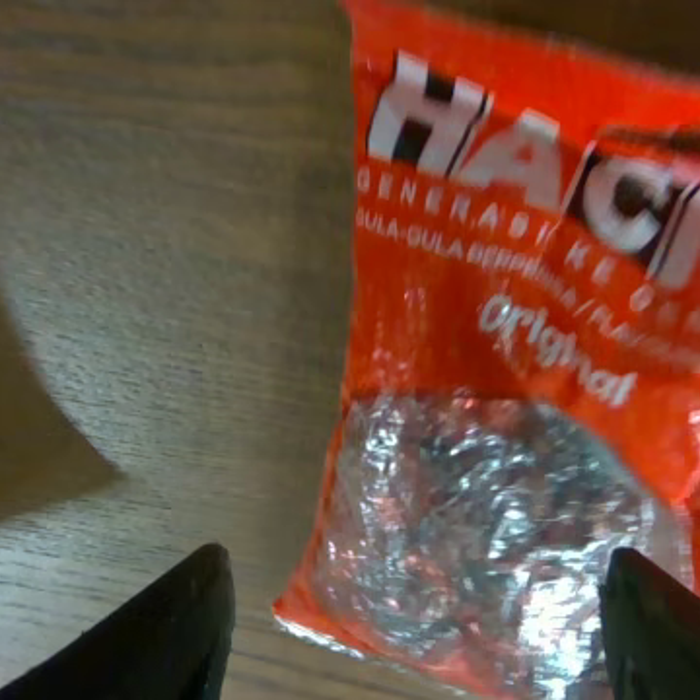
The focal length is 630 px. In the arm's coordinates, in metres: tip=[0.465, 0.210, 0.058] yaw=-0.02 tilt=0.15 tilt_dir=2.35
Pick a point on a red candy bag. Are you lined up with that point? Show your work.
Red candy bag: pixel (673, 269)
Where the gripper would land: (434, 461)
Error right in the picture ≈ 0.041 m
Error up in the picture ≈ 0.041 m
Picture right, in the arm's axes = (cos(yaw), sin(yaw)) = (cos(-0.02), sin(-0.02)) = (1.000, -0.020)
Picture up, in the arm's axes = (-sin(yaw), cos(yaw)) = (0.020, 1.000)
Move = error right × picture right + error up × picture up = 0.041 × (1.000, -0.020) + 0.041 × (0.020, 1.000) = (0.042, 0.040) m
Target = tip + move = (0.465, 0.210) + (0.042, 0.040) = (0.507, 0.250) m
Distance to move = √(0.042² + 0.040²) = 0.058 m
Lined up (within 0.02 m)? 0.058 ≥ 0.02, so no
